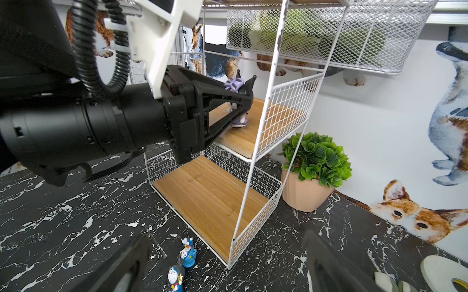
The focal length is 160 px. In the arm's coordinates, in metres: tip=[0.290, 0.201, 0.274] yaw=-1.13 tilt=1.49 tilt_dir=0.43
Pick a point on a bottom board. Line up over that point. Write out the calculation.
Bottom board: at (203, 192)
Where the gripper would land: below the image
Gap right in the image ≈ -0.051 m
Gap up in the image ≈ 0.273 m
Image right, in the arm's axes = (cos(yaw), sin(yaw)) = (cos(-1.13), sin(-1.13)) = (0.427, -0.904)
Image up, in the arm's axes = (-sin(yaw), cos(yaw)) = (0.904, 0.427)
Move = gap right · image right + gap up · image up = -0.051 · (0.427, -0.904) + 0.273 · (0.904, 0.427) = (0.225, 0.163) m
Target = tip + move = (0.290, 0.201) + (0.225, 0.163) = (0.515, 0.364) m
Length of the move = √(0.225² + 0.163²) = 0.278 m
Lined up to begin with (within 0.02 m)? 0.278 ≥ 0.02, so no
